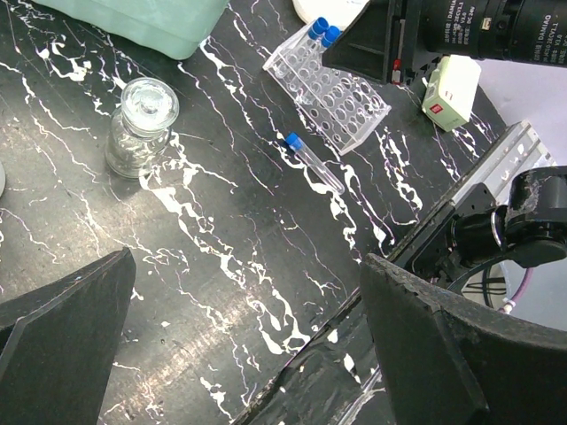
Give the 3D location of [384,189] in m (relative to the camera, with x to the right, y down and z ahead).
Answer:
(0.117, -0.027, 0.461)

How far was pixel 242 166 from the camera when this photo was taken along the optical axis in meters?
0.37

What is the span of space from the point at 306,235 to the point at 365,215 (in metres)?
0.08

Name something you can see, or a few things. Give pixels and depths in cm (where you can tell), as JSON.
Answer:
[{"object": "glass vial", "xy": [141, 125]}, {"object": "small white box", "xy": [448, 90], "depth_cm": 51.9}]

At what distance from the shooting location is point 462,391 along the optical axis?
8.1cm

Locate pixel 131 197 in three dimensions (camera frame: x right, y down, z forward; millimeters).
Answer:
(-128, -12, 312)

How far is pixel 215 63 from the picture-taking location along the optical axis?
39.1 cm

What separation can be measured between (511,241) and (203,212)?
31.6cm

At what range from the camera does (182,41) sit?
0.33 m

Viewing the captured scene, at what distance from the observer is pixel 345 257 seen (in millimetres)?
407

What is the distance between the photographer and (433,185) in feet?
1.66

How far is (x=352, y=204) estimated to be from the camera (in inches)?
16.93

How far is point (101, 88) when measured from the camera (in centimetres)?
32.3

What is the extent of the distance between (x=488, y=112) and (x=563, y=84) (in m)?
0.10

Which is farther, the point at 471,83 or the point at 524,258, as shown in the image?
the point at 471,83

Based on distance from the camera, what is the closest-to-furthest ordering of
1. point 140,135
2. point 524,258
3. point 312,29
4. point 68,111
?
point 140,135 → point 68,111 → point 312,29 → point 524,258

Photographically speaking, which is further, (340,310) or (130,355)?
(340,310)

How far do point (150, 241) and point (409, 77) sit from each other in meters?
0.24
